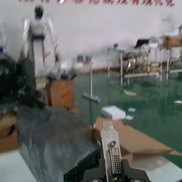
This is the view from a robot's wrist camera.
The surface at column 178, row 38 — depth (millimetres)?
~4486 mm
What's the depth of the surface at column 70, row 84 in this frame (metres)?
~2.138 m
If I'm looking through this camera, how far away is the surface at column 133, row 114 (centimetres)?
~295.7 cm
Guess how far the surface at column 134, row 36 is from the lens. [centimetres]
~529.8 cm
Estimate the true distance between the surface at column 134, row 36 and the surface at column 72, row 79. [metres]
~3.582 m
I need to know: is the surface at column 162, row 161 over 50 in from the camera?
Nope
